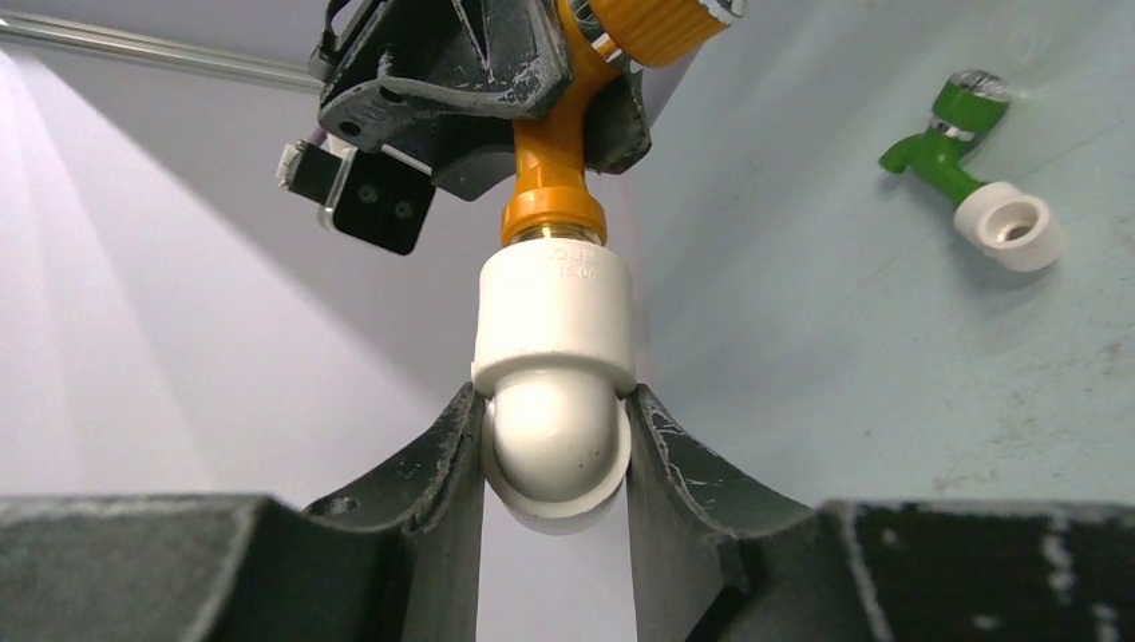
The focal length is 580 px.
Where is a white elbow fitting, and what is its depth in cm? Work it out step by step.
Pixel: (553, 357)
Edge pixels: (553, 238), (553, 532)
Apparent size = 532 - 238 = 294 px
Real size ~ 6.5 cm
Depth = focal length * real size / apparent size = 580 * 6.5 / 294 = 12.8 cm
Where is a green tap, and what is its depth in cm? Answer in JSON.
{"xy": [971, 106], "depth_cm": 35.9}
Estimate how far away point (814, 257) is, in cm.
53.7
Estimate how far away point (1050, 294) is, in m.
0.337
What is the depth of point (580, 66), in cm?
14.9
